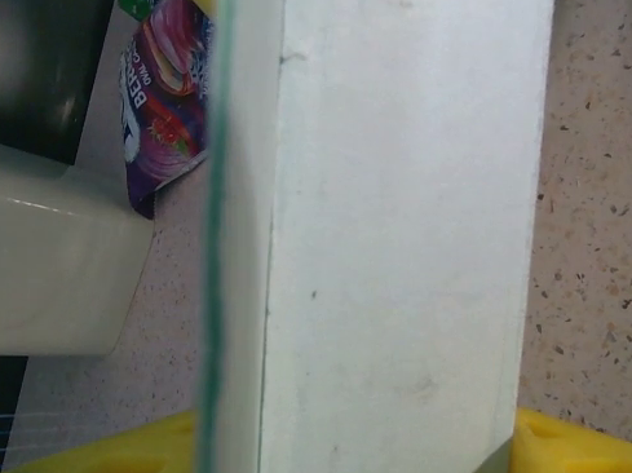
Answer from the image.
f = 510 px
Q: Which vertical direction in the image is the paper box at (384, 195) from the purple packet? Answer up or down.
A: down
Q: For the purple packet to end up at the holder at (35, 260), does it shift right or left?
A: left
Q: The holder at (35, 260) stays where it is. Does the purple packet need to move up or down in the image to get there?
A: down
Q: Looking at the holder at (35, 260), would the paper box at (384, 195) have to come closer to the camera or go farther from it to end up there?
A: farther
